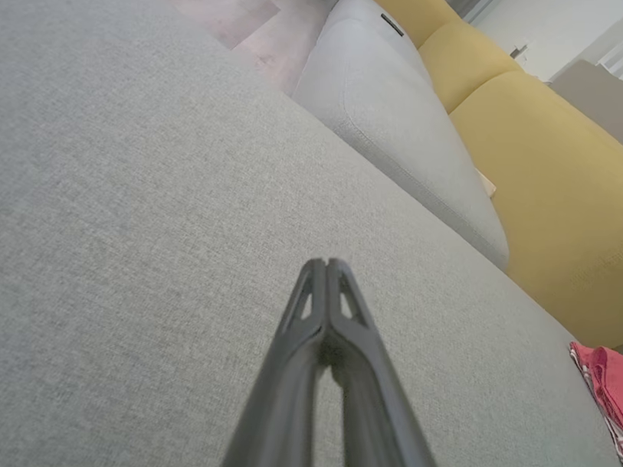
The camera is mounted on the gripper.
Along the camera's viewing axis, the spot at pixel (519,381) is 34.8cm out.
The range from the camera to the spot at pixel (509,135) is 121.5cm.
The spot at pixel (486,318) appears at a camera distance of 38.3cm.
